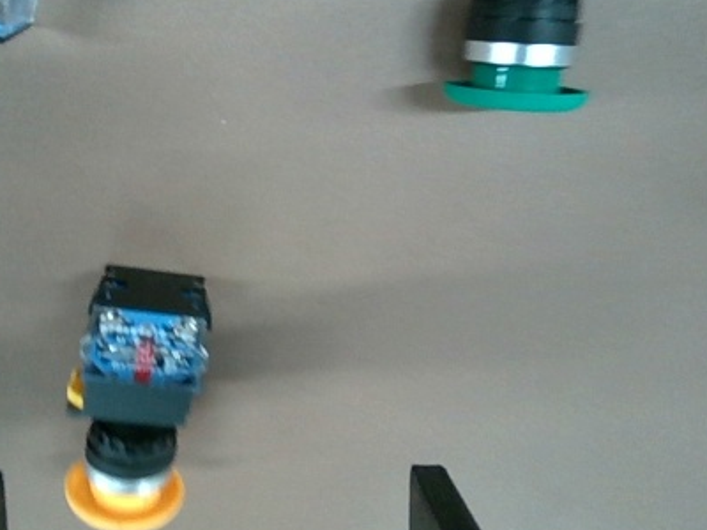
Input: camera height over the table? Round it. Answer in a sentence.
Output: It's 8 inches up.
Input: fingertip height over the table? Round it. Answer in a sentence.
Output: I'd estimate 3 inches.
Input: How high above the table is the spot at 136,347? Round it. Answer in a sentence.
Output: It's 1 inch up.
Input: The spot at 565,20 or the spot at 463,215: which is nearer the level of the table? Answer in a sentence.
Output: It's the spot at 463,215.
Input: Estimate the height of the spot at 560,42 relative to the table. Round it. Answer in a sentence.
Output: It's 1 inch up.
